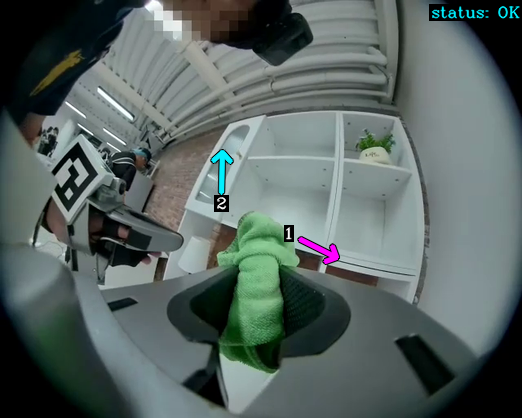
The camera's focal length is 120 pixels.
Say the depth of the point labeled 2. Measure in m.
Roughly 0.657 m.
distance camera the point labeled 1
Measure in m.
Roughly 0.287 m.
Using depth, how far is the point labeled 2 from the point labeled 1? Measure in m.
Roughly 0.717 m.
